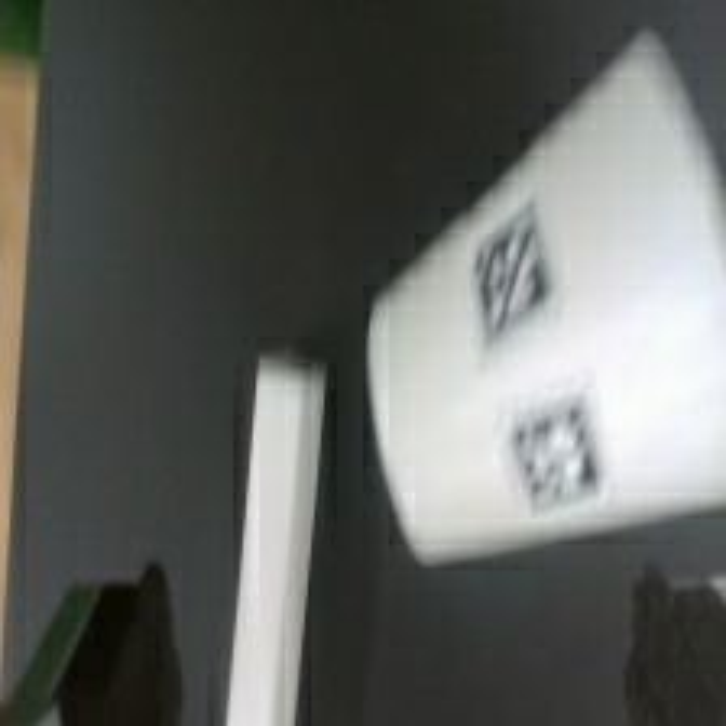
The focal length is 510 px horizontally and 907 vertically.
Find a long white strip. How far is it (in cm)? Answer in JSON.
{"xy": [290, 403], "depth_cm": 21.4}
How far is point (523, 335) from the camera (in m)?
0.15
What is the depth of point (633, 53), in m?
0.15
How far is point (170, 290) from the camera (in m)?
0.26
